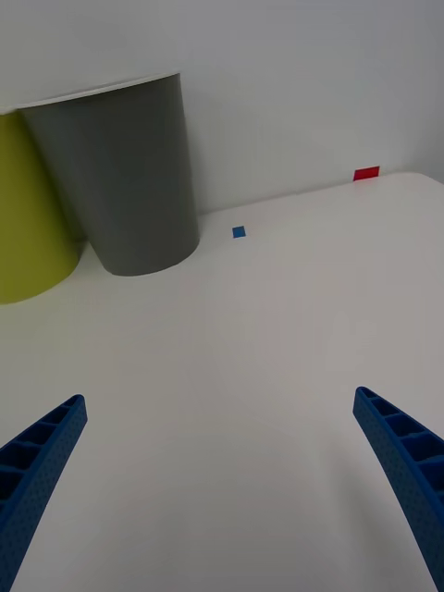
**Question:** From the camera, how far is the gray bin at [119, 176]?
**Answer:** 0.422 m

**Question:** distance from the spot at pixel [80, 157] to the spot at pixel [156, 230]?
**Answer:** 0.125 m

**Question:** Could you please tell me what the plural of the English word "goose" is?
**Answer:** Geese

**Question:** How far off is the spot at pixel [136, 231] from the spot at pixel [228, 553]?
**Answer:** 0.367 m

**Question:** Let me check the distance from the spot at pixel [379, 58] to the gray bin at [119, 176].
**Answer:** 0.439 m

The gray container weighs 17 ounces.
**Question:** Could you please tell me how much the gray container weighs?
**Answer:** The gray container weighs 17 ounces.

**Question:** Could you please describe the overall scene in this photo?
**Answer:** The photo looks across a mostly bare white surface with a pale wall behind it. A dark gray container and a yellow-green one stand side by side at the upper left, and small blue and red patches sit near the back edge. Two blue gripper fingers reach in from the lower corners.

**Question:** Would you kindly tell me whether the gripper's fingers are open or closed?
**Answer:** Open, with nothing between them

